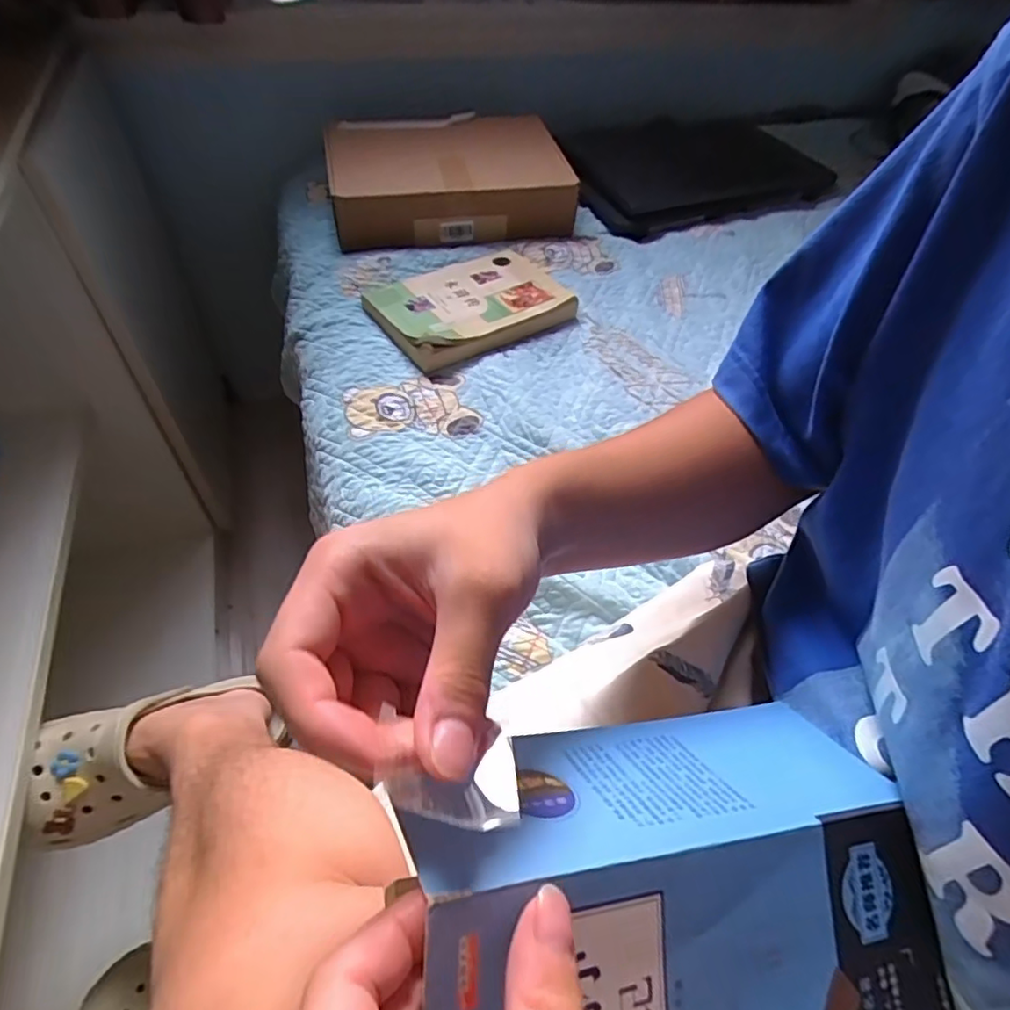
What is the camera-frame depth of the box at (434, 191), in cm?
95.7
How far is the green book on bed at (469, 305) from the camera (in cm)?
79.3
